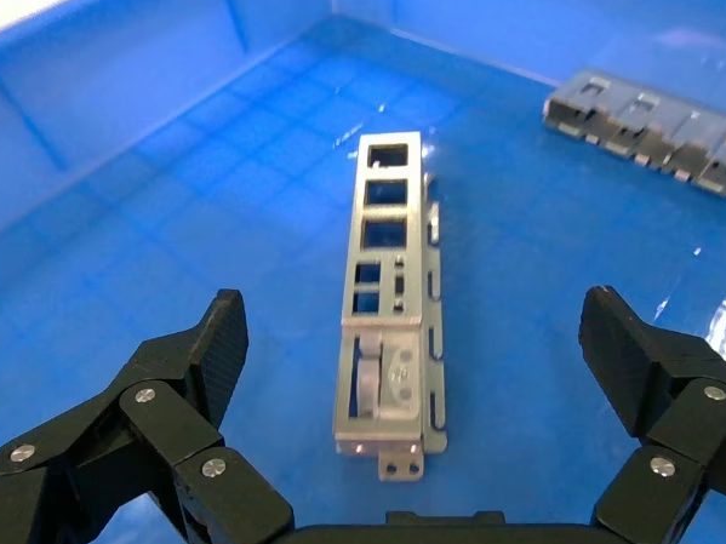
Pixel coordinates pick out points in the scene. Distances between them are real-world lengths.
- I'm wondering how far point (573,318) is from point (26,235). A rough figure will do.
- 23 centimetres
- what depth is point (573,318) at
A rough figure will do.
- 18 centimetres
- Can you estimate how far point (712,53) is from point (4,396)? A rough figure will do.
- 29 centimetres
- depth of point (26,235) relative to point (712,53), how much more
A rough figure will do.
- 4 centimetres
- Could you estimate how far point (647,307) is from the camera? A rough figure will do.
- 18 centimetres
- Which of point (572,81) and point (461,322) is the camera farther from?
- point (572,81)
- Is point (4,396) less than 30 centimetres out from the lens?
- yes
- For the log: distance between point (572,81) and point (647,307)? A rough figure will do.
- 11 centimetres
